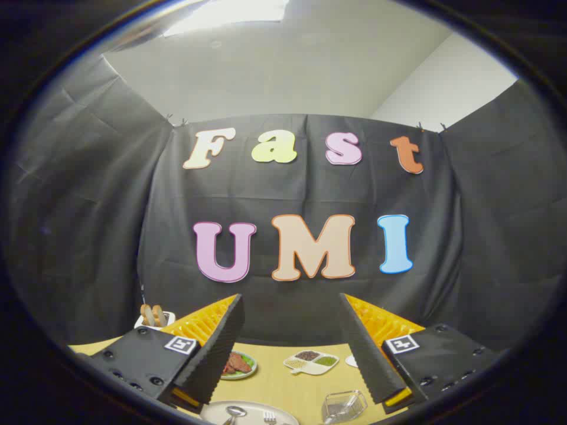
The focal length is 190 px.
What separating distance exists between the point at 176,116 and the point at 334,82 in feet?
7.329

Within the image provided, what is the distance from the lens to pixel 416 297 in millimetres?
625

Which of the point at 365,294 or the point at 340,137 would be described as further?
the point at 340,137

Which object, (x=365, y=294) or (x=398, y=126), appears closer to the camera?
(x=365, y=294)

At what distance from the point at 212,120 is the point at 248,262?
3.191 ft

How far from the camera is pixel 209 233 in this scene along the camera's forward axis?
2.657 ft

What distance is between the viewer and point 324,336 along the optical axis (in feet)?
2.114

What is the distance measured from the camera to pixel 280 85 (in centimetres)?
186.1

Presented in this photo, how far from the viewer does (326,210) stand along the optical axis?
0.802m

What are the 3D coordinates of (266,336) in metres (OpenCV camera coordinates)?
(-0.086, 0.605, 0.667)

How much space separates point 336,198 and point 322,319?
0.599 m

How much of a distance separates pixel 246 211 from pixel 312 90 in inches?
83.16

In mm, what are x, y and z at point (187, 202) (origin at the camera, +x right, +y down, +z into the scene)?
(-472, -58, 870)

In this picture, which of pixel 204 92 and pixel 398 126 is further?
pixel 204 92

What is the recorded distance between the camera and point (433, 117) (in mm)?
1083

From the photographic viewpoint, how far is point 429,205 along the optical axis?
0.768m

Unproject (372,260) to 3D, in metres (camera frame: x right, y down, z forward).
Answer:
(0.368, 0.225, 0.722)

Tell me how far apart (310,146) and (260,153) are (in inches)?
10.05

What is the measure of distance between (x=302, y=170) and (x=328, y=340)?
88.2cm

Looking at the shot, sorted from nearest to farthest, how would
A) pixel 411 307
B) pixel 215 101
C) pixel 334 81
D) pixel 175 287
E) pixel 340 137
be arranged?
1. pixel 411 307
2. pixel 175 287
3. pixel 340 137
4. pixel 334 81
5. pixel 215 101

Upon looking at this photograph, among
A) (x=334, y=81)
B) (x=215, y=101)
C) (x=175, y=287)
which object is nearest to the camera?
(x=175, y=287)

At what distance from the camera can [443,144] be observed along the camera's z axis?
0.858 metres

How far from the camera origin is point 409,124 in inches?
56.98
